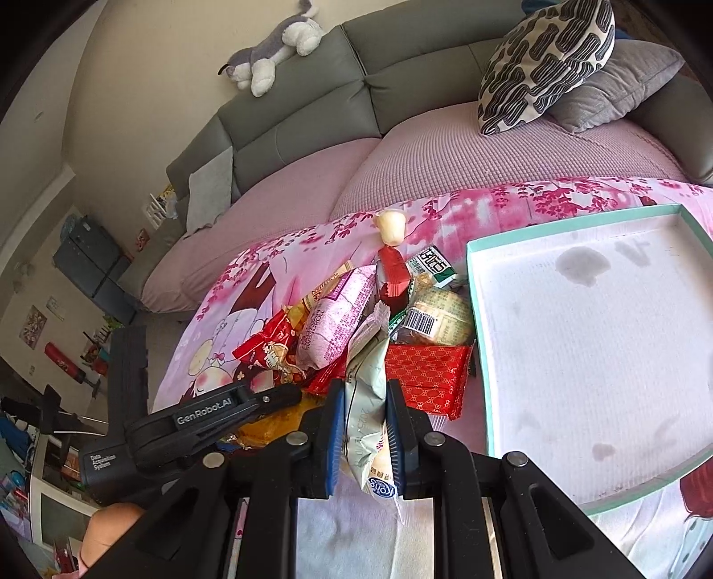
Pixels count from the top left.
is the pale packet at (367, 401) behind the surface at (346, 82) depth-wise
(1) Yes
(2) No

(2)

Compute the norm of the vector from the surface at (422, 248) to the pale packet at (367, 401).
(1) 246 mm
(2) 593 mm
(3) 382 mm
(4) 158 mm

(1)

Compute the depth of the surface at (244, 189) in camera coordinates.
(1) 4198 mm
(2) 8025 mm
(3) 1149 mm
(4) 2196 mm

(3)

How far is the surface at (141, 228) to the surface at (165, 208)?
(1) 2313 mm
(2) 699 mm
(3) 1271 mm

(3)

By how much does the camera's distance to the surface at (165, 208) exceed its distance to the surface at (497, 223)?
(1) 663 mm
(2) 1378 mm

(2)

Please verify whether the lens is less than 2000 mm from the surface at (395, 118).
(1) No
(2) Yes

(2)

Quick one: the surface at (422, 248) nearer the lens than the surface at (141, 228)?
(1) No
(2) Yes

(2)

